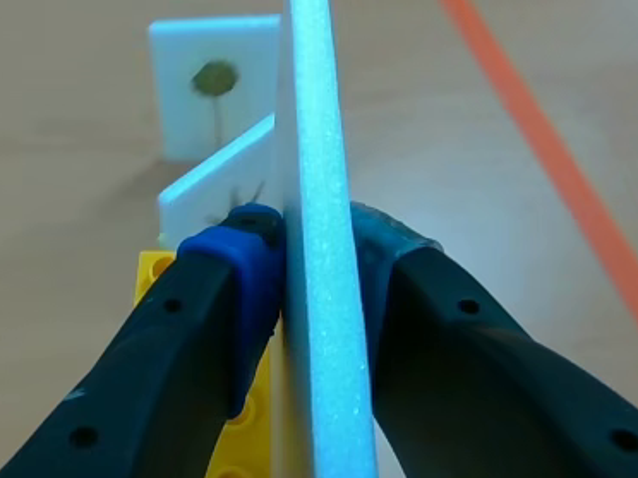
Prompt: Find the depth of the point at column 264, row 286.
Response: Close to 11.2 centimeters.

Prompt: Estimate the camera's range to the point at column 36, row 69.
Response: Roughly 36.5 centimeters from the viewpoint.

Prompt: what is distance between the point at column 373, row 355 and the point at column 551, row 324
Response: approx 23.1 centimeters

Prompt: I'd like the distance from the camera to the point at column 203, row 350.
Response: Around 9.1 centimeters.

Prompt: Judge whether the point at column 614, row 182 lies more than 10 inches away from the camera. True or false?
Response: true

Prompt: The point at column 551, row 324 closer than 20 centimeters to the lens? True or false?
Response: false

